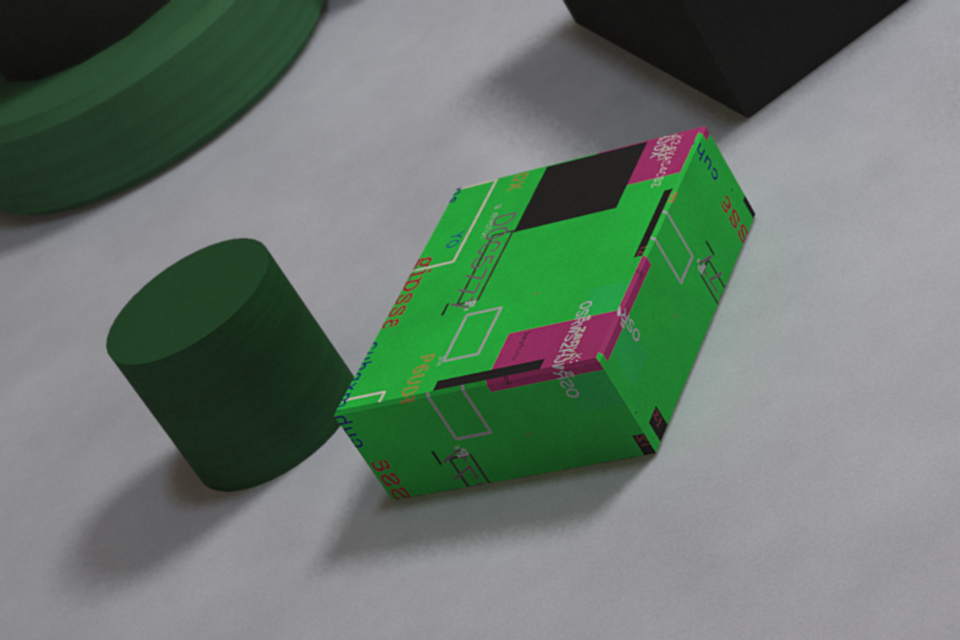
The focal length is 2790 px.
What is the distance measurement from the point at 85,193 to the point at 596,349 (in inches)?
12.29

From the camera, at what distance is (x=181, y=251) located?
813mm

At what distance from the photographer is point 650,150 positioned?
2.143 feet

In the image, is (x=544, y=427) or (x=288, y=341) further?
(x=288, y=341)

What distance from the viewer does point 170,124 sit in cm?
85.6

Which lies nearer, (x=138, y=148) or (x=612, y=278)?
(x=612, y=278)

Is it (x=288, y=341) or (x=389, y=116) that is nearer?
(x=288, y=341)

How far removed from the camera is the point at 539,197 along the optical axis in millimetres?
663

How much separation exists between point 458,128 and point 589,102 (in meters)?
0.046

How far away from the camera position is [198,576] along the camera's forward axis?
66.3 centimetres

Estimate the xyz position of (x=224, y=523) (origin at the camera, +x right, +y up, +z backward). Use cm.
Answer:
(-6.2, -4.9, -67.7)

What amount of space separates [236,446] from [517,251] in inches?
3.43

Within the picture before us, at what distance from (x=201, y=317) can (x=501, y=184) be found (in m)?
0.080

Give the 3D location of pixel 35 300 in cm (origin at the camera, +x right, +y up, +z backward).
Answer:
(-13.4, 0.6, -83.8)

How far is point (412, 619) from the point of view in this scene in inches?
23.76

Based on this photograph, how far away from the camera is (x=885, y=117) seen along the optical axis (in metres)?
0.669

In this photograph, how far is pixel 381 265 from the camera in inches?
29.20
